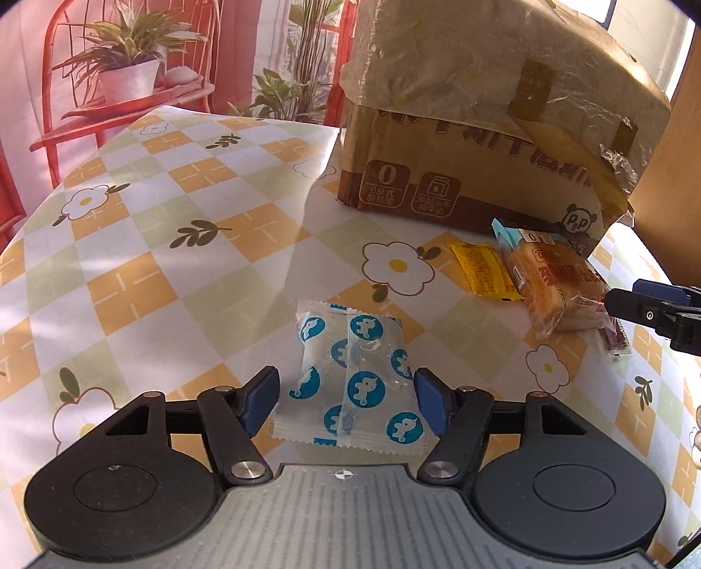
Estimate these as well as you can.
the surface at [303, 101] or the surface at [500, 449] nearer to camera the surface at [500, 449]
the surface at [526, 340] or the surface at [380, 217] nearer to camera the surface at [526, 340]
the surface at [328, 208] or the surface at [465, 40] nearer to camera the surface at [465, 40]
Depth estimate for the surface at [157, 289], please. Use millimetres. 189 mm
